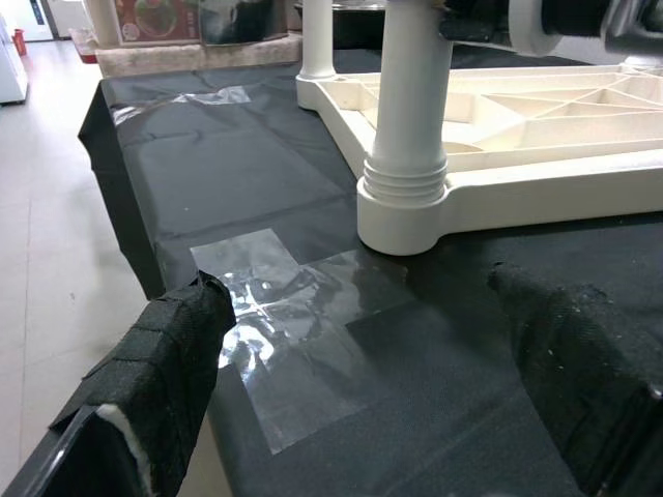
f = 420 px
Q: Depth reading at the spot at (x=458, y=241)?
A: Approximately 27.4 cm.
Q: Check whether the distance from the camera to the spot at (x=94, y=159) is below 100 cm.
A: yes
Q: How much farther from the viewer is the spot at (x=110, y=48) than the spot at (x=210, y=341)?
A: 91.2 cm more distance.
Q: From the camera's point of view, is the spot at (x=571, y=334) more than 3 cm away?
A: yes
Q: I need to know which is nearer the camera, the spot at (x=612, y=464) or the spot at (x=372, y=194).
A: Looks like the spot at (x=612, y=464).
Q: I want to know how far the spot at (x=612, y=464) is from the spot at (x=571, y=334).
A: approx 2.0 cm
